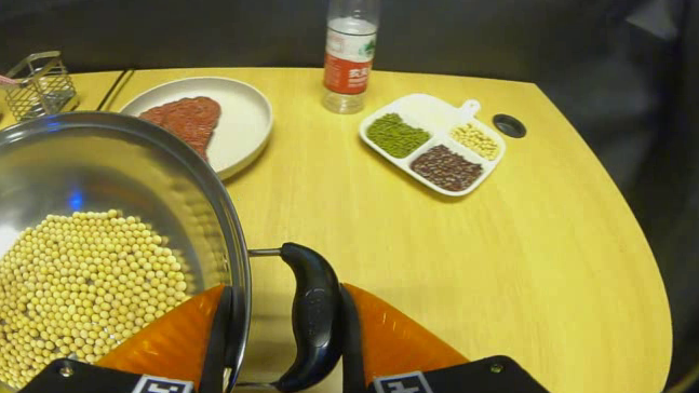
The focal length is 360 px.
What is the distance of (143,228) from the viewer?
202 mm

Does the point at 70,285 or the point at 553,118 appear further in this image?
the point at 553,118

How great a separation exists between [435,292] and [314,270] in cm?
17.3

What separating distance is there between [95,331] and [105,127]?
14.8 cm

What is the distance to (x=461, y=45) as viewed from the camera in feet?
1.605

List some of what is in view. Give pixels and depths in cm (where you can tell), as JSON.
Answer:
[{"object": "pot", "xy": [56, 173], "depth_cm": 18.3}, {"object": "water bottle", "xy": [350, 38]}, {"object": "wooden table", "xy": [499, 259], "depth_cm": 30.7}]

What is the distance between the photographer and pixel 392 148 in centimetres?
38.1

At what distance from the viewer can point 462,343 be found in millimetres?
246

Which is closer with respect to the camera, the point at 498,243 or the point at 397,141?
the point at 498,243

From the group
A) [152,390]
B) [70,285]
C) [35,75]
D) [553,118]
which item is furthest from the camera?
[553,118]

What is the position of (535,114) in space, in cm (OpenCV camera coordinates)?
(30.2, -13.0, 48.4)

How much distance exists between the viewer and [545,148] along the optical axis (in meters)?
0.431

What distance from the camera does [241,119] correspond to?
40.2 cm

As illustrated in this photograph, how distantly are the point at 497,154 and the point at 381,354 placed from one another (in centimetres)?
34.4

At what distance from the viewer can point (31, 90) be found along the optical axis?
0.296m

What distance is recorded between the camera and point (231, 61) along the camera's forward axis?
1.576ft

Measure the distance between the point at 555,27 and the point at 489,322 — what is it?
1.747 feet

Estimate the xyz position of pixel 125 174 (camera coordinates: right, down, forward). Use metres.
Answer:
(-0.145, -0.013, 0.193)
